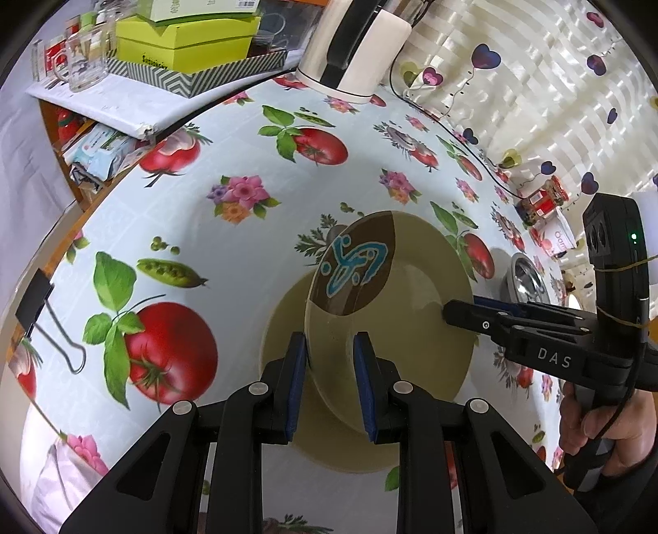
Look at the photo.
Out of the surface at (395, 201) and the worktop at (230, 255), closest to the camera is the worktop at (230, 255).
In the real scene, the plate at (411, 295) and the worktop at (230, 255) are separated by 14 cm, point to point.
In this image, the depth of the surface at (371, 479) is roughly 14 cm.
